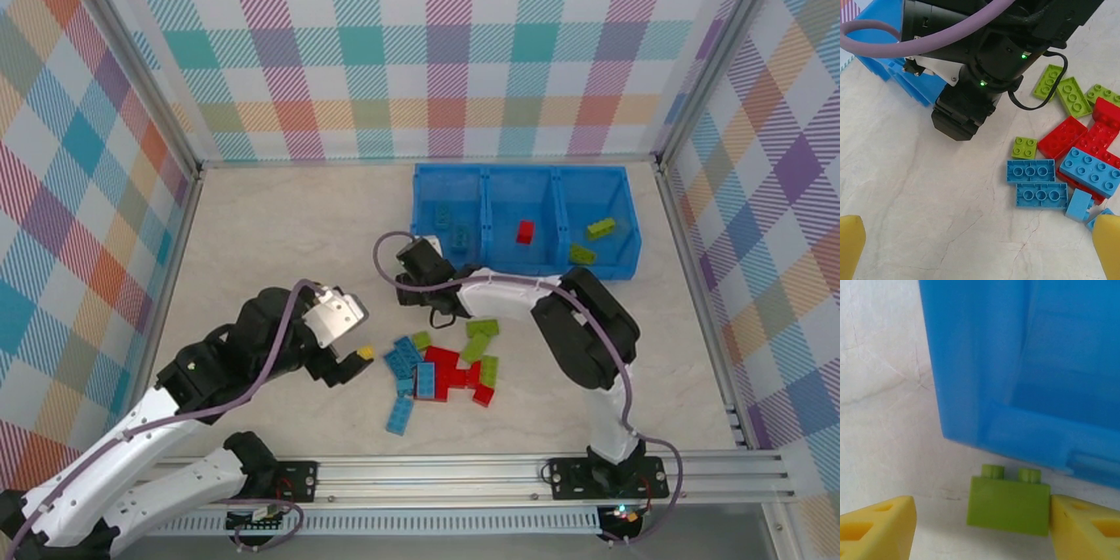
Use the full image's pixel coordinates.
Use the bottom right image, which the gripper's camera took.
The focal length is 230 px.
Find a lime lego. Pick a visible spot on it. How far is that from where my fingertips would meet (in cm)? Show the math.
Where the fingertips would meet: at (981, 507), depth ≈ 9.3 cm
Lime lego: at (1007, 504), depth ≈ 8.8 cm
Ahead = object depth − fingertip depth = 8.8 − 9.3 = -0.5 cm
Right of the fingertips ≈ 1.0 cm
Down from the fingertips ≈ -0.3 cm
Distance = √(ahead² + right² + down²) = √((-0.5)² + 1.0² + (-0.3)²) = 1.2 cm
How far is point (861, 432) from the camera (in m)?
0.138
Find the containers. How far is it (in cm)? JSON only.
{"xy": [1038, 367], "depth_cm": 12.7}
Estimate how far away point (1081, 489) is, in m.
0.114
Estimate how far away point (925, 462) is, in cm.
12.9
